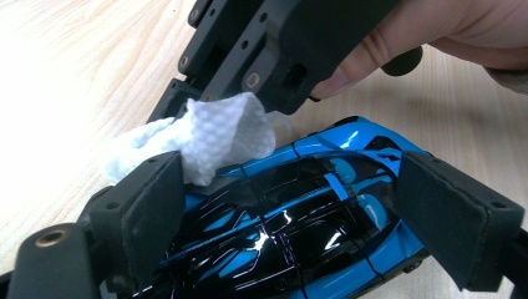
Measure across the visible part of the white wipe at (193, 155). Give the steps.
True size ≈ 2.5 cm
Opposite edges: (176, 119), (207, 183)
Apparent size = √((207 - 176)² + (183 - 119)²) = 71 px
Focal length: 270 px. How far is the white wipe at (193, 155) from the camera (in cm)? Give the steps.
Depth = focal length · true size / apparent size = 270 · 2.5 / 71 = 9.5 cm
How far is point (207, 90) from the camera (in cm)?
9.8
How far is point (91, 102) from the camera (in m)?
0.16
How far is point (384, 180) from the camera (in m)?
0.11
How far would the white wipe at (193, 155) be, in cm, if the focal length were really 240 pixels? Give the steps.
Depth = focal length · true size / apparent size = 240 · 2.5 / 71 = 8.5 cm
